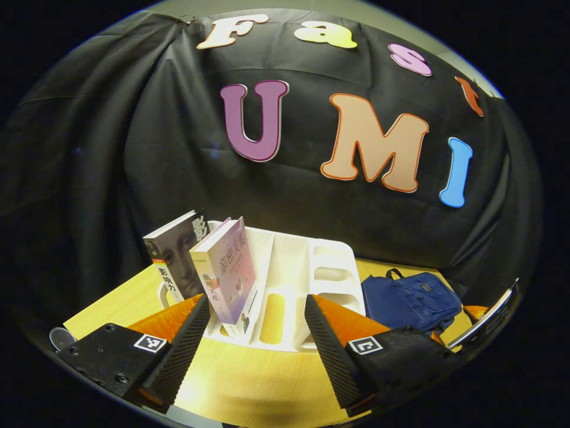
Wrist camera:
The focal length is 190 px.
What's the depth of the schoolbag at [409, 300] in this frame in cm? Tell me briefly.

Close to 41.3 centimetres.

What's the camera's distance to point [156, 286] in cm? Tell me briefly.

Roughly 37.8 centimetres.

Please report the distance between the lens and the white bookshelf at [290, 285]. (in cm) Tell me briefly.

48.7 centimetres.

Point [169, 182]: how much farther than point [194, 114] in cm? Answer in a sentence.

Point [169, 182] is farther by 9.4 centimetres.

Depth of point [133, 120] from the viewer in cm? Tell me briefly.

Around 44.7 centimetres.

